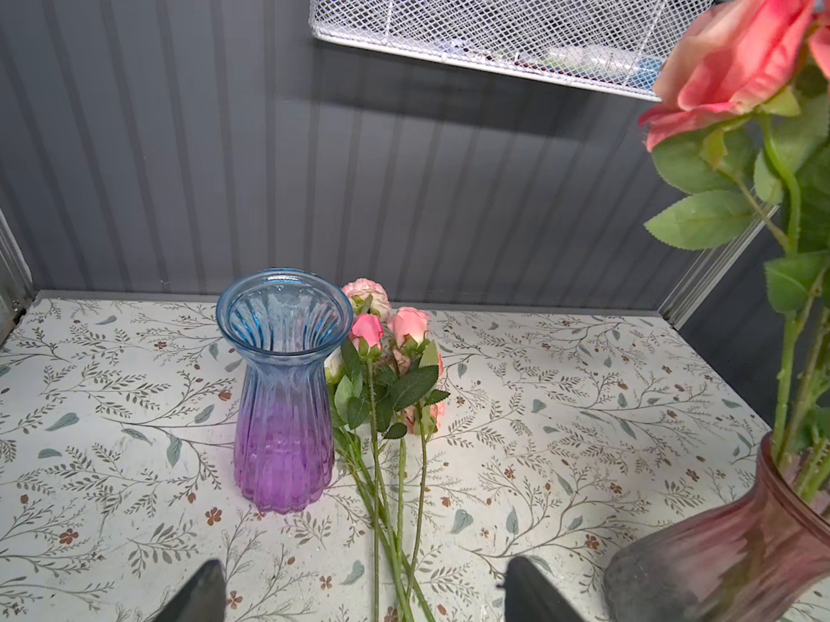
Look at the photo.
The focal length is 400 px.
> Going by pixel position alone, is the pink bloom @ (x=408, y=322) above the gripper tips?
Yes.
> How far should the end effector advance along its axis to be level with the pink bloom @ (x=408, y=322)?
Something like 41.9 cm.
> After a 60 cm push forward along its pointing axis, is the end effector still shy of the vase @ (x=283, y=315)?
no
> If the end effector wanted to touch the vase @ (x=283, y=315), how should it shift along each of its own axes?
It's 6.5 cm left, 3.6 cm down and 25.5 cm forward.
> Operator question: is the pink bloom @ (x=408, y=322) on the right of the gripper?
yes
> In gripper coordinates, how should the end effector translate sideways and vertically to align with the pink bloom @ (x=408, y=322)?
You'd move 6.4 cm right and 11.1 cm down.
